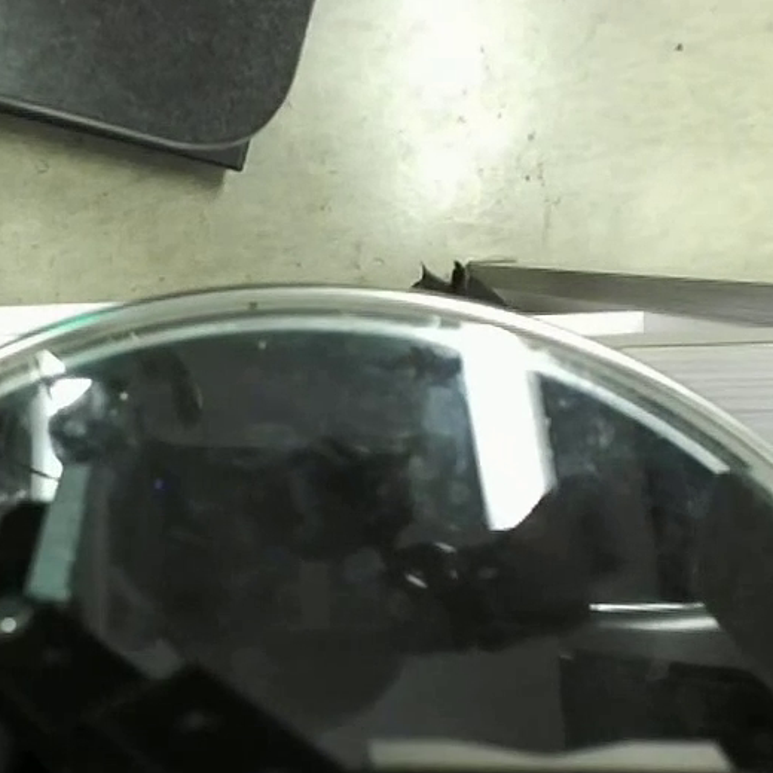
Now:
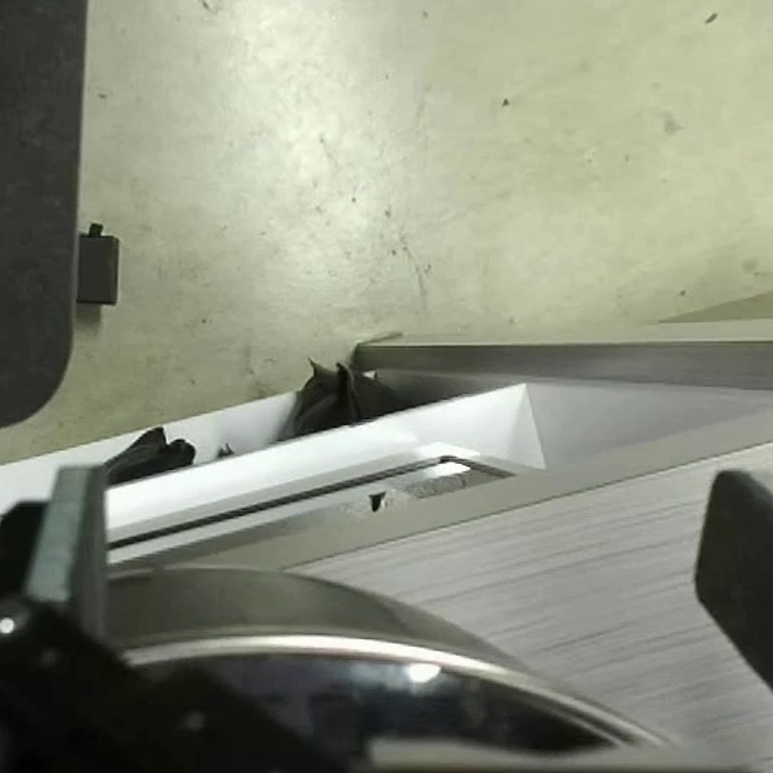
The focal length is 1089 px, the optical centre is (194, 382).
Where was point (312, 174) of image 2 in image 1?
[464, 82]
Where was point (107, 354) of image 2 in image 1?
[221, 220]
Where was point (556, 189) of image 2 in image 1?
[709, 147]
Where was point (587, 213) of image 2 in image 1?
[735, 178]
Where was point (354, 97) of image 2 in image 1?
[525, 11]
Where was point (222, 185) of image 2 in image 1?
[371, 74]
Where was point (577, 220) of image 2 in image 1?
[722, 183]
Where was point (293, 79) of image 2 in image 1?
out of view
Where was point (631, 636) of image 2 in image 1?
hidden
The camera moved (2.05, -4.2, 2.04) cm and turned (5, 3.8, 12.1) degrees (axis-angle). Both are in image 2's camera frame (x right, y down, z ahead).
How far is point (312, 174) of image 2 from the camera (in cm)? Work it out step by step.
In image 1: (464, 82)
Lens distortion: small
Corrected for the turn = (464, 82) rotated by (-5, -3.8, -12.1) degrees = (328, 144)
Parallax in y = 144 - 174 = -30 px
Pixels from centre = 144 - 382 = -238 px
Depth = (focal length * move down - pixels from centre * move ahead) / parallax = (1089 * (-4.2) - (-238) * 2.04) / (-30) = (-4573.8 - (-485.52)) / (-30) = -4088.28 / (-30) = 136.3 cm
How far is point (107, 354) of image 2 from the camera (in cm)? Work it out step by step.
In image 1: (221, 220)
Lens distortion: small
Corrected for the turn = (221, 220) rotated by (-5, -3.8, -12.1) degrees = (125, 321)
Parallax in y = 321 - 354 = -33 px
Pixels from centre = 321 - 382 = -61 px
Depth = (focal length * move down - pixels from centre * move ahead) / parallax = (1089 * (-4.2) - (-61) * 2.04) / (-33) = (-4573.8 - (-124.44)) / (-33) = -4449.36 / (-33) = 134.8 cm
